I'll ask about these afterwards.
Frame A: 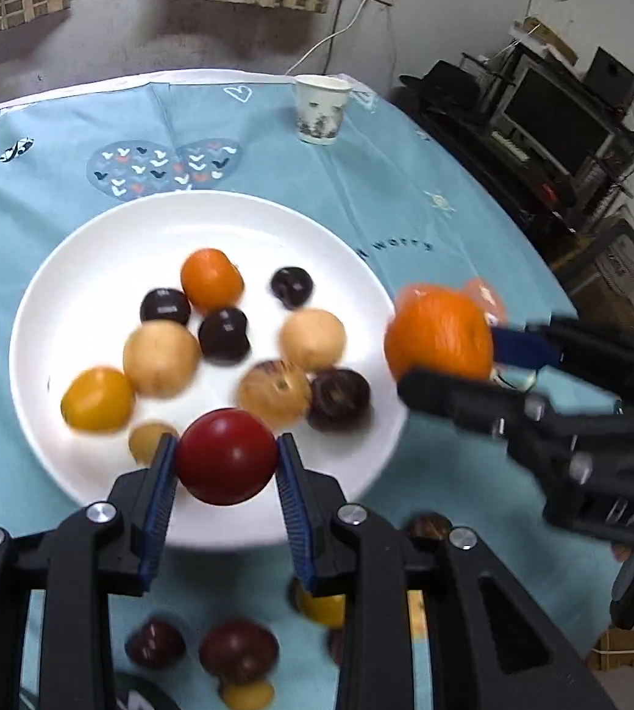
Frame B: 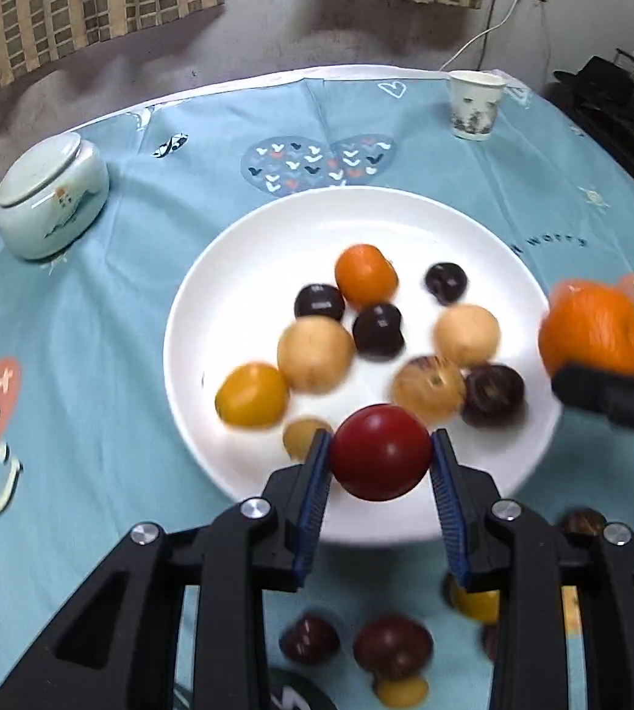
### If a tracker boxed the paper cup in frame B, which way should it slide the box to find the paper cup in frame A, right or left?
left

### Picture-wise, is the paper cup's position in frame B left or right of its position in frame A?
right

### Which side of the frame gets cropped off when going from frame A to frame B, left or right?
right

